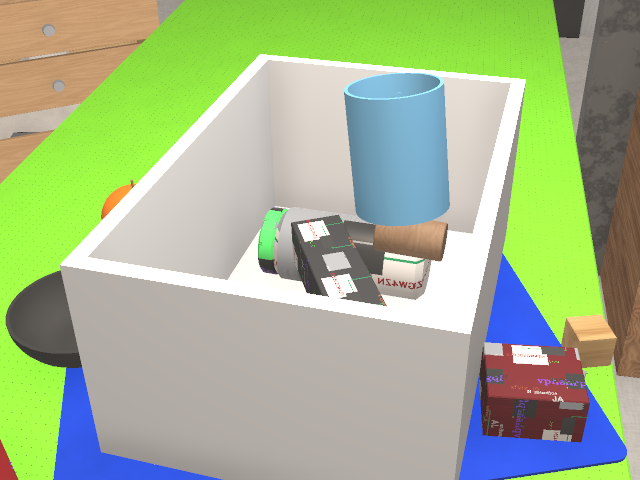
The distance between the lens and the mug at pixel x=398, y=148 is 66.4 cm.
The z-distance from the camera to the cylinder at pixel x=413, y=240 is 70.4 cm.
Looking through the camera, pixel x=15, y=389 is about 68.9 cm away.
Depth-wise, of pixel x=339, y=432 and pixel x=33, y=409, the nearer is pixel x=339, y=432.
